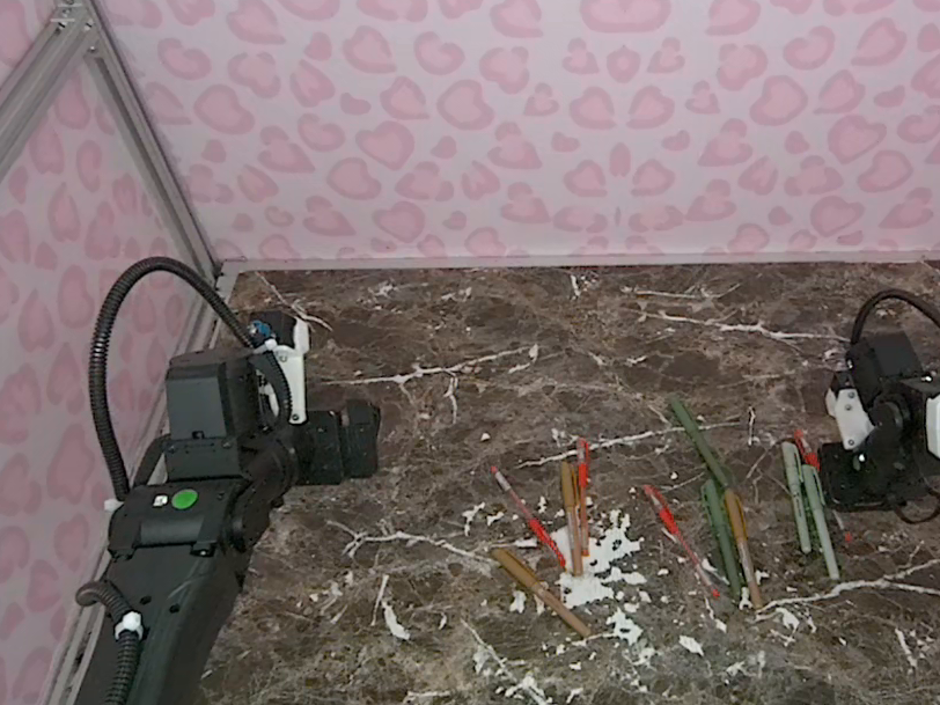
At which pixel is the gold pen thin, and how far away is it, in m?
(734, 499), 0.986 m
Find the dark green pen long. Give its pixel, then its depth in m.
(674, 399), 1.070 m
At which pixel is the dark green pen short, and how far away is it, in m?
(714, 505), 0.974 m
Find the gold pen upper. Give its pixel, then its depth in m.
(570, 476), 1.004 m
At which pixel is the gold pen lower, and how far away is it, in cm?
(520, 571), 93.2 cm
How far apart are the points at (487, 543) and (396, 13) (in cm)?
60.8
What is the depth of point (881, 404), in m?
0.753
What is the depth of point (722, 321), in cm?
116.4
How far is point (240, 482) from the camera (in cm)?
57.2
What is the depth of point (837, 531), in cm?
95.5
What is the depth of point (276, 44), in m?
1.009
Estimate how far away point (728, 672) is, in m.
0.867
